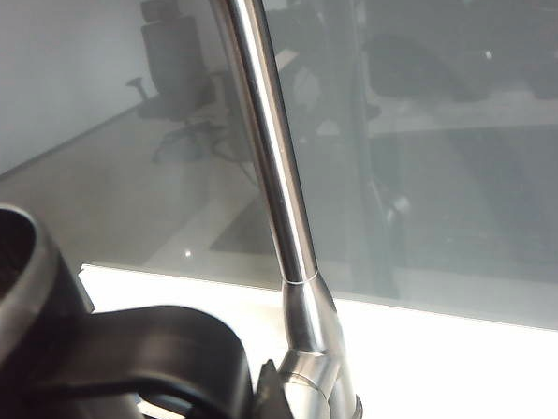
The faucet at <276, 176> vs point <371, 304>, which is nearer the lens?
the faucet at <276, 176>
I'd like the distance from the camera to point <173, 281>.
0.454 m
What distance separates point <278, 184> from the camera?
0.237 m
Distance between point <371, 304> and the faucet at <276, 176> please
0.182 m
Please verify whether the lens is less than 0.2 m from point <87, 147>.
no
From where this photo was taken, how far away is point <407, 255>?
0.323 m
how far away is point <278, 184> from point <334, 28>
0.104 m
